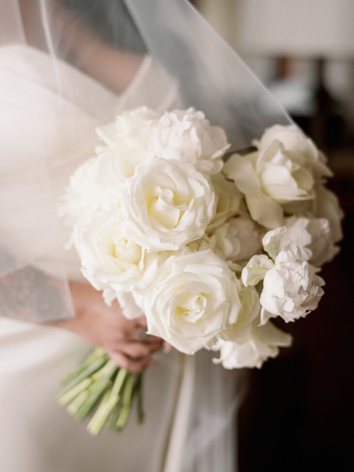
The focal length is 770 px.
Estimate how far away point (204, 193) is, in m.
0.713
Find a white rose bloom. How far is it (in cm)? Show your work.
Location: (192, 300)
Edge pixels: (162, 338), (224, 261)
Size in the image = sqrt((224 - 162)^2 + (338 - 261)^2) = 99 px
Physical size ≈ 9.1 cm
Distance = focal length * physical size / size in the image = 770 * 9.1 / 99 = 70.8 cm
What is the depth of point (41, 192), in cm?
85.9
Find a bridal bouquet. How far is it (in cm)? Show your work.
Location: (197, 243)
Edge pixels: (63, 403), (294, 126)
Size in the image = sqrt((294 - 63)^2 + (403 - 126)^2) = 361 px
Physical size ≈ 35.7 cm
Distance = focal length * physical size / size in the image = 770 * 35.7 / 361 = 76.1 cm
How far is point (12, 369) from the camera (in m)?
0.924
